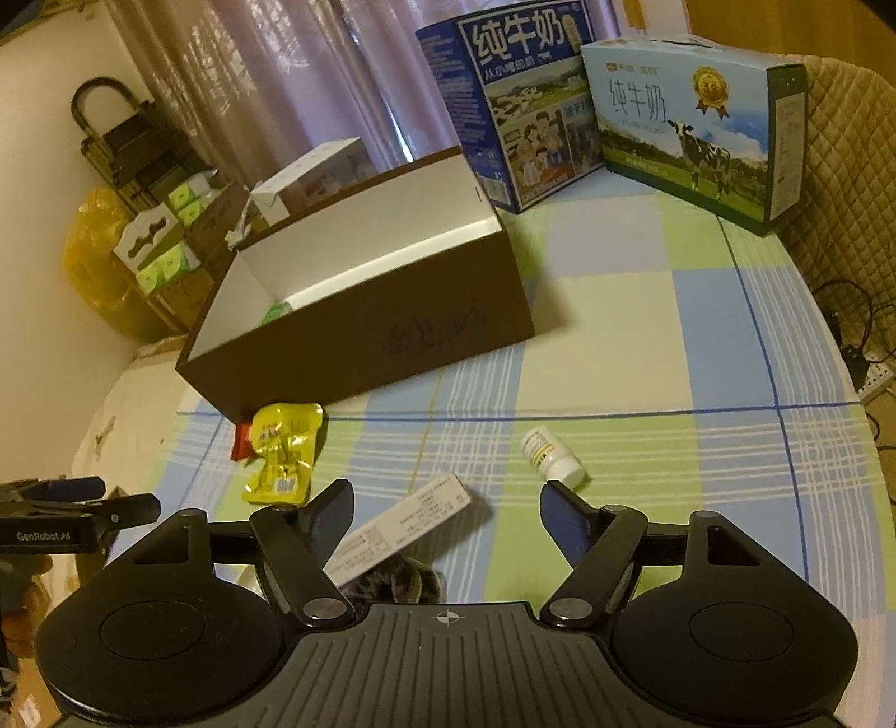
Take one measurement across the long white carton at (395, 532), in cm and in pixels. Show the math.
Real size ≈ 2.7 cm
Edges: (383, 512), (405, 547)
Size in pixels = √((405 - 383)² + (547 - 512)²) = 41 px
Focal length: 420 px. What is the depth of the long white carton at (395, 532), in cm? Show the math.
Distance = focal length · real size / size in pixels = 420 · 2.7 / 41 = 27.7 cm
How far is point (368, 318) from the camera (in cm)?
34.4
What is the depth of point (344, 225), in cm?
52.0
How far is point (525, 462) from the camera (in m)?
0.31
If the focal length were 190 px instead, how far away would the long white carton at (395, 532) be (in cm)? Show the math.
Distance = focal length · real size / size in pixels = 190 · 2.7 / 41 = 12.5 cm
